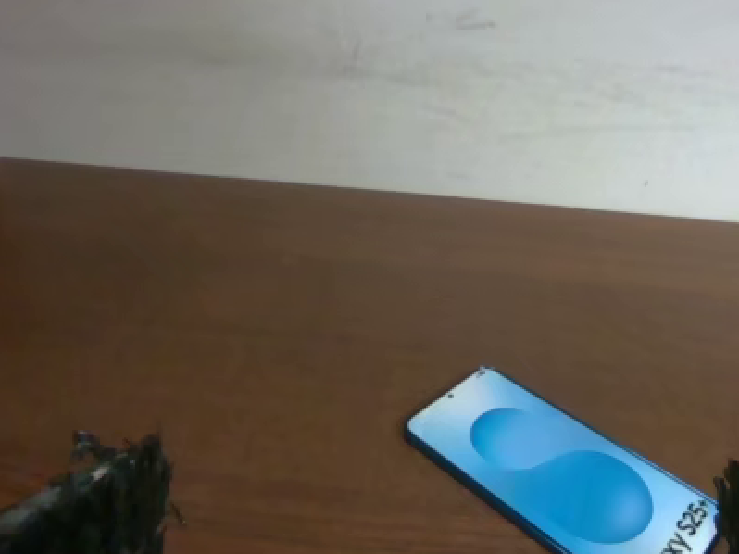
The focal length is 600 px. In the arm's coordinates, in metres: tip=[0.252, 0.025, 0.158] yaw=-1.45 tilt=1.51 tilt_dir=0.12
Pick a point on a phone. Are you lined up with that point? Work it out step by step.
Phone: at (589, 497)
Where the gripper would land if lowered straight down: below the image
Error right in the image: about 0.074 m
Error up in the image: about 0.139 m
Image right, in the arm's axes = (cos(yaw), sin(yaw)) = (cos(-1.45), sin(-1.45)) = (0.121, -0.993)
Image up, in the arm's axes = (-sin(yaw), cos(yaw)) = (0.993, 0.121)
Move = error right * image right + error up * image up = 0.074 * (0.121, -0.993) + 0.139 * (0.993, 0.121) = (0.147, -0.057) m
Target = tip + move = (0.252, 0.025) + (0.147, -0.057) = (0.399, -0.032) m
Length of the move = sqrt(0.147^2 + (-0.057)^2) = 0.158 m
Lined up (within 0.02 m)? 0.158 >= 0.02, so no
